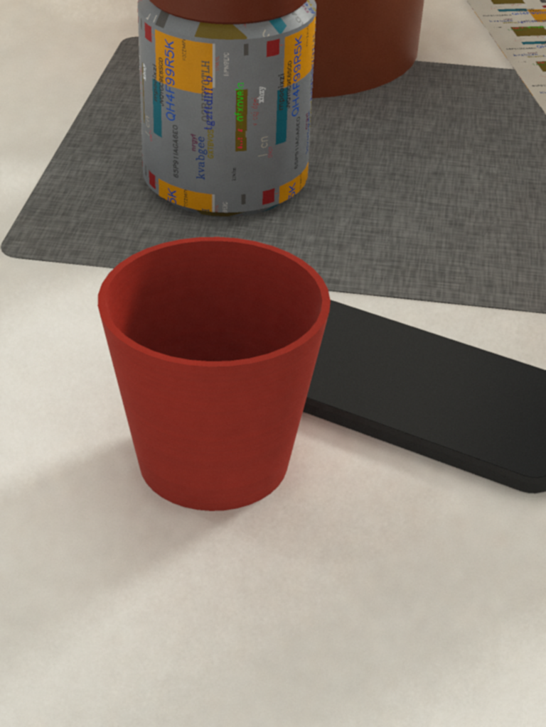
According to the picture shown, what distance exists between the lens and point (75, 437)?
1.823ft

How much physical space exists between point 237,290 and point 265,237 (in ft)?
0.489

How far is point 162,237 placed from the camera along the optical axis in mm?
682

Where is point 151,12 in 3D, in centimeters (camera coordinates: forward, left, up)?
(65.3, 5.9, 16.9)

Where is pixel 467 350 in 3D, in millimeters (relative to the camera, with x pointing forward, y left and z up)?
(599, -86, 6)

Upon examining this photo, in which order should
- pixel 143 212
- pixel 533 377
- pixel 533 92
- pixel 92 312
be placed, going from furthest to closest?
pixel 533 92
pixel 143 212
pixel 92 312
pixel 533 377

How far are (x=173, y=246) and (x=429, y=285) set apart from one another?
0.169 metres

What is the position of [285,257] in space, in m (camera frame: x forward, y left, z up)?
(0.524, -0.005, 0.041)

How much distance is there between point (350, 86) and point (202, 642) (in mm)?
443

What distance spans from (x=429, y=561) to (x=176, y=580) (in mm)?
94

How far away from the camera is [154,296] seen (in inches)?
20.95

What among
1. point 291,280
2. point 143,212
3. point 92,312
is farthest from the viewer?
point 143,212

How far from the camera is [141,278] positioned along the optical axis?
0.525 metres

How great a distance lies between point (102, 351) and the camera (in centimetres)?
60.4

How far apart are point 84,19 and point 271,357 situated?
0.504 metres

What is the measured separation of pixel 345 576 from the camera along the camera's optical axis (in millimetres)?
497

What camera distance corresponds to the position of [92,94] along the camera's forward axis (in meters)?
0.811

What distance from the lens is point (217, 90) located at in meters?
0.652

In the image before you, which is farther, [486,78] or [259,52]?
[486,78]

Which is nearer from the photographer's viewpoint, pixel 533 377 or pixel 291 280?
pixel 291 280

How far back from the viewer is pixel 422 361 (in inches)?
23.28

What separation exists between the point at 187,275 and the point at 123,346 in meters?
0.068
